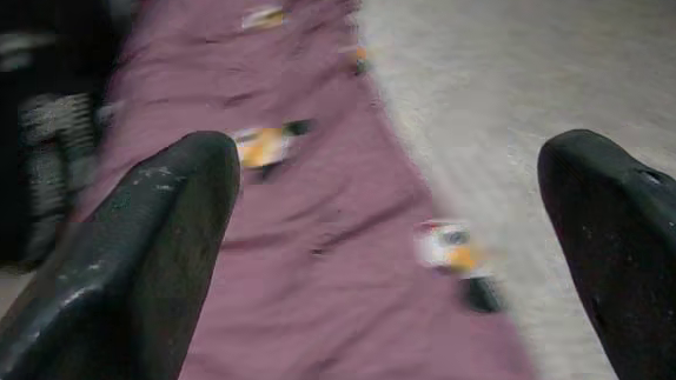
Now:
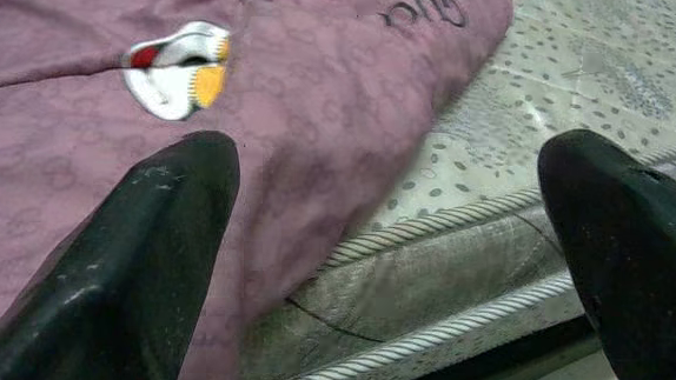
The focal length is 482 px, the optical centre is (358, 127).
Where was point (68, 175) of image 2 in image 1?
out of view
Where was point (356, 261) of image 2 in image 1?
out of view
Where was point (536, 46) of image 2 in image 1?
out of view
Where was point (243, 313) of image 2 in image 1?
out of view
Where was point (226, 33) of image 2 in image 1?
out of view
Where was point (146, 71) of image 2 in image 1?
out of view
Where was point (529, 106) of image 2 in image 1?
out of view
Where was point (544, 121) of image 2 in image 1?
out of view
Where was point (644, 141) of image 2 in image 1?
out of view
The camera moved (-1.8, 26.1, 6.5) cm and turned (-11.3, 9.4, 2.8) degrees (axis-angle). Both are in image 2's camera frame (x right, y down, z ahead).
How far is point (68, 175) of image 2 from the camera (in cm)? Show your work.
Same point in image 1: out of view, so can't triangulate
Estimated depth ≈ 23.0 cm
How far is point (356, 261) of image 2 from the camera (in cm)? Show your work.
Same point in image 1: out of view, so can't triangulate
Estimated depth ≈ 24.2 cm
